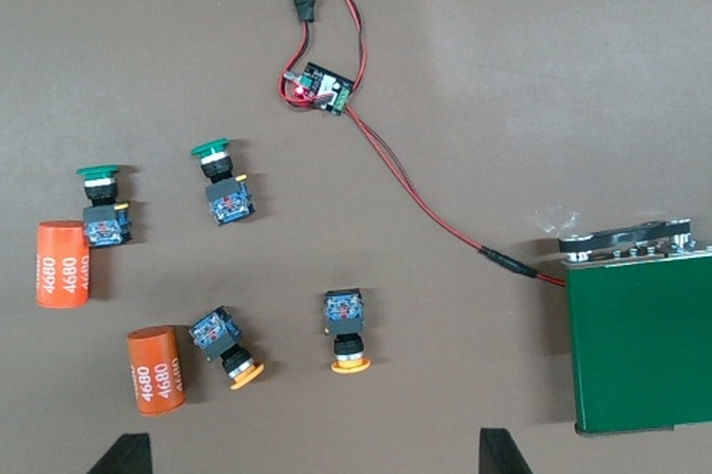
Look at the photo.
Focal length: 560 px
Work out how far the orange cylinder at [60, 241] is from the camera's viewpoint. (in mm) -> 529
